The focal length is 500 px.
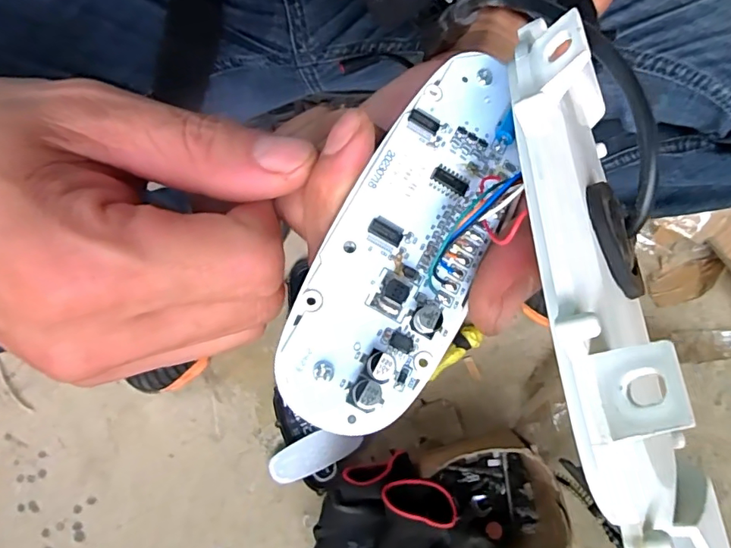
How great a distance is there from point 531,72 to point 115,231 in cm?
10.6

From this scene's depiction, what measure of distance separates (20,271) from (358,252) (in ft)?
0.244

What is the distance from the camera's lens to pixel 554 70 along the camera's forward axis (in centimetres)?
11.5

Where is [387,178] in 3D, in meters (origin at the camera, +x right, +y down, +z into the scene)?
(0.006, -0.025, 0.133)

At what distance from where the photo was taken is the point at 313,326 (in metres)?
0.120

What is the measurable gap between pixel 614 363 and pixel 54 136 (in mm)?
137

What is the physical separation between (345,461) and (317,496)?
0.052 metres

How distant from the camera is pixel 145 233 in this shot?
12.3 centimetres

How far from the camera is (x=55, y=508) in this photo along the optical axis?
618mm

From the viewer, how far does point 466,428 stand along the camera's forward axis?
1.934ft

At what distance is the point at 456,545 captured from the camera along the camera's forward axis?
1.599ft

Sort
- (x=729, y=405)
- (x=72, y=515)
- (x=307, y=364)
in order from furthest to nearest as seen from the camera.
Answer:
(x=72, y=515) > (x=729, y=405) > (x=307, y=364)

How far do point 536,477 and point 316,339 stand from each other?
0.509 meters

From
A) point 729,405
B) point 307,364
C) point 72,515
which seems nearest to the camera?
point 307,364

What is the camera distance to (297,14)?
326 millimetres

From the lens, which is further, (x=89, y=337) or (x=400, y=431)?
(x=400, y=431)

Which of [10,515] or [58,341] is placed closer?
[58,341]

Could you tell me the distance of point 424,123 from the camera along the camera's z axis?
0.139m

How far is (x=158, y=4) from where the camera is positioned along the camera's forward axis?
12.45 inches

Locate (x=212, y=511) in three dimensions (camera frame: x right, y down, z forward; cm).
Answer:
(-17.6, 27.8, 60.5)

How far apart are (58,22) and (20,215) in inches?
9.74

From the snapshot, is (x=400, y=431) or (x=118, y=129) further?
(x=400, y=431)

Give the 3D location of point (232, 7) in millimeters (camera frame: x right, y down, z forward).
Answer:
(-80, -163, 316)
